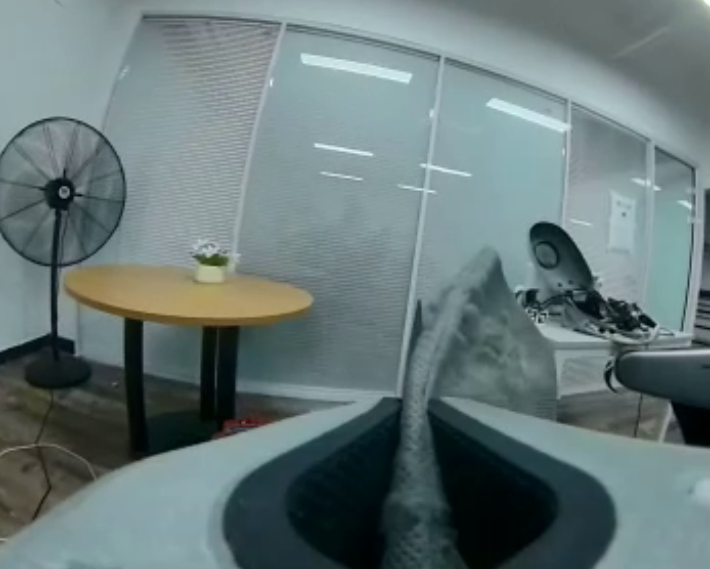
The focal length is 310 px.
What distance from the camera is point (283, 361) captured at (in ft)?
6.364

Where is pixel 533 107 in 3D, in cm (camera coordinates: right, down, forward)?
(130.4, -132.1, 182.4)

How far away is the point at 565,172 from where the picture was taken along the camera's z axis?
6.244 ft

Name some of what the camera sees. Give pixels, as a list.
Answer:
- round wooden table (189, 289)
- standing fan (56, 199)

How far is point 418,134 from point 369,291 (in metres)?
1.063

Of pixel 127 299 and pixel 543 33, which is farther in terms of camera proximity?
pixel 543 33

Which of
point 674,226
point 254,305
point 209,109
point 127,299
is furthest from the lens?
point 674,226

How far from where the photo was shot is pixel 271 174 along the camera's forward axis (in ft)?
5.841

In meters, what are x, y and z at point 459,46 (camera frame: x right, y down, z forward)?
(0.699, -1.711, 1.736)

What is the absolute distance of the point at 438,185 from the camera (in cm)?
185.4

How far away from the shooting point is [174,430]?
139.7cm

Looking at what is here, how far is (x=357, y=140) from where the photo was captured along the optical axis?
178.5 cm

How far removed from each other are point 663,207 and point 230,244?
12.374 feet

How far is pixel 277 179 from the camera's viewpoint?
178.5cm

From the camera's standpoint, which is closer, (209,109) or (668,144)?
(209,109)

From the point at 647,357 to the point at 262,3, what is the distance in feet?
8.492

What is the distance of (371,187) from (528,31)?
190.0 cm

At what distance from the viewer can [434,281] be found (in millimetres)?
1930
